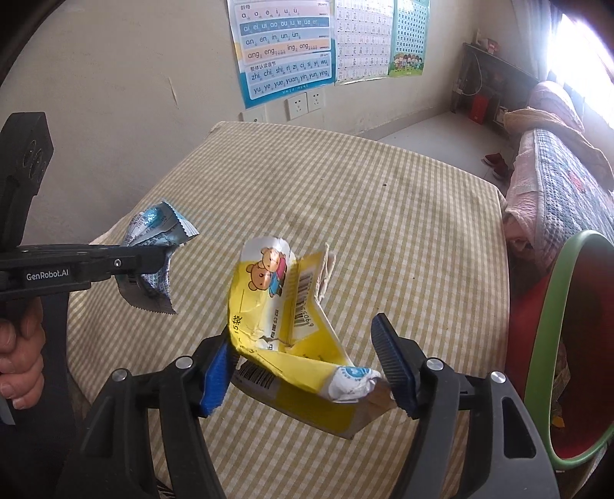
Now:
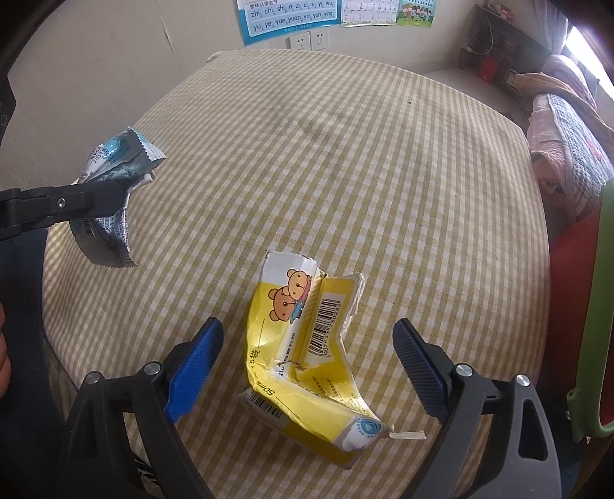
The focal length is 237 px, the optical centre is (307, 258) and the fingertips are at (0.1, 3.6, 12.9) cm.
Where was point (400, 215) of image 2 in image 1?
[361, 301]
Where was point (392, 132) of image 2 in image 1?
[364, 222]
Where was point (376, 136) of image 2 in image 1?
[349, 227]
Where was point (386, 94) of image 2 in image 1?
[364, 178]
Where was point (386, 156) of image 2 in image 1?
[356, 248]
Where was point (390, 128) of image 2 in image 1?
[363, 217]
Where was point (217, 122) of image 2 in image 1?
[219, 209]
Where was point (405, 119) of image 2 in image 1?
[378, 205]
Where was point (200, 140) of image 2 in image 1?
[206, 227]
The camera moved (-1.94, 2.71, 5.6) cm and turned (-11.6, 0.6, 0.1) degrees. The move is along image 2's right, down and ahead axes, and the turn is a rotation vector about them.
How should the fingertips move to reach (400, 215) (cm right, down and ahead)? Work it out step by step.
Same point in image 1: (361, 301)
Lens distortion: too large to triangulate
Depth ≈ 15.9 cm
Right of the camera ≈ 6.7 cm
Down from the camera ≈ -3.1 cm
Offset = (right, down, depth) - fingertips = (6.7, -3.1, 15.9) - (0.1, 3.6, 12.9) = (6.6, -6.7, 3.0) cm
Between the fingers? no
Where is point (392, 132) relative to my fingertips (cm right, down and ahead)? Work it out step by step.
Same point in image 1: (364, 222)
Lens distortion: too large to triangulate
Depth ≈ 19.2 cm
Right of the camera ≈ 8.1 cm
Down from the camera ≈ -12.1 cm
Offset = (right, down, depth) - fingertips = (8.1, -12.1, 19.2) - (0.1, 3.6, 12.9) = (8.0, -15.7, 6.3) cm
Between the fingers? no
